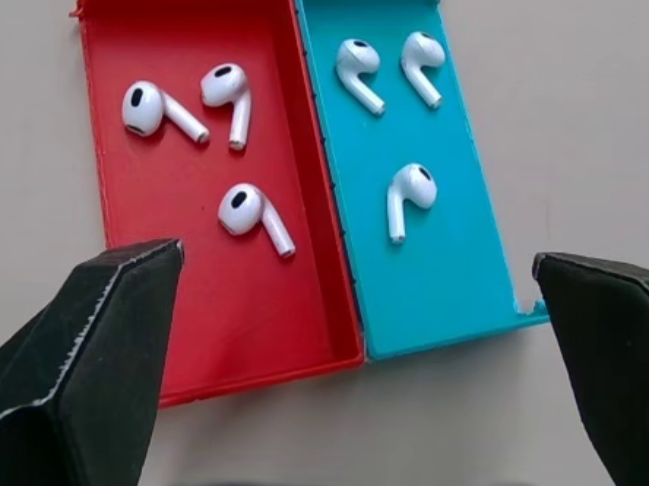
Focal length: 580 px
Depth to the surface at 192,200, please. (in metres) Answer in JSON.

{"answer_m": 0.204}

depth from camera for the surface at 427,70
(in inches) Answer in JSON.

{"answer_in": 9.4}

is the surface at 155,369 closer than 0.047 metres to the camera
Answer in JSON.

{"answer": false}

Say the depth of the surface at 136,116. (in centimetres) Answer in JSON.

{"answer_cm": 19.4}

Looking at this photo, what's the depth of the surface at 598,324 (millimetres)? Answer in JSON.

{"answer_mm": 85}

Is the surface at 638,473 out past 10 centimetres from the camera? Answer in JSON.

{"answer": false}

